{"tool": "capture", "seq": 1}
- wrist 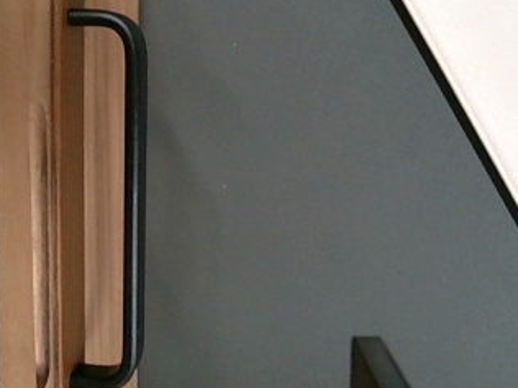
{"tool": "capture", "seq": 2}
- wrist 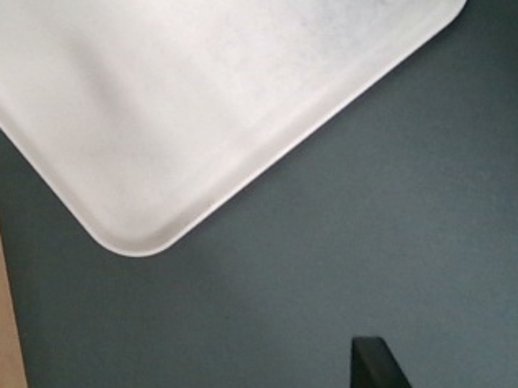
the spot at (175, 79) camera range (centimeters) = 37
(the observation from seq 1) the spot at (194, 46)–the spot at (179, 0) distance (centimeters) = 3
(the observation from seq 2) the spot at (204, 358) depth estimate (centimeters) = 41
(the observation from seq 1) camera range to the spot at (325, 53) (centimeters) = 38
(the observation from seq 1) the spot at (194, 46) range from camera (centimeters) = 38
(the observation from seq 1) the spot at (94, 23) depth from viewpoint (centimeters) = 26
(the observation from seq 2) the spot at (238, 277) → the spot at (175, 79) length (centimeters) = 13
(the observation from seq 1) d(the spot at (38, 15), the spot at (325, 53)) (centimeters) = 20
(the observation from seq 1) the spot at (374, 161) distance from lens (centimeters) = 39
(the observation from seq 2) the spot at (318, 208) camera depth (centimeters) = 39
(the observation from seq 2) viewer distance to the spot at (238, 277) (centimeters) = 40
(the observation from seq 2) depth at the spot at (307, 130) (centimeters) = 37
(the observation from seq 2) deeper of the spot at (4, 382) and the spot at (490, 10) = spot at (490, 10)
